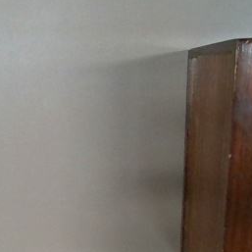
Prompt: Please report the distance between the lens and the spot at (106, 12).
Response: 0.579 metres

Prompt: How distant is the spot at (72, 38) from the spot at (106, 12)?
Response: 0.062 metres

Prompt: Is the spot at (245, 125) or is the spot at (152, 101) the farther one from the camera?
Response: The spot at (152, 101)

Prompt: Judge whether the spot at (72, 38) lies more than 0.26 metres away from the camera.
Response: Yes

Prompt: What distance is the spot at (249, 184) from the camera at?
Response: 0.407 metres

Prompt: Which is the more faraway one, the spot at (228, 218) or the spot at (146, 175)?
Response: The spot at (146, 175)

Prompt: Not the pixel distance, the real one: how far is the spot at (228, 218) from the spot at (152, 101)?
Response: 0.243 metres

Prompt: Next, the distance between the spot at (146, 175) and the spot at (245, 125).
Response: 0.248 metres

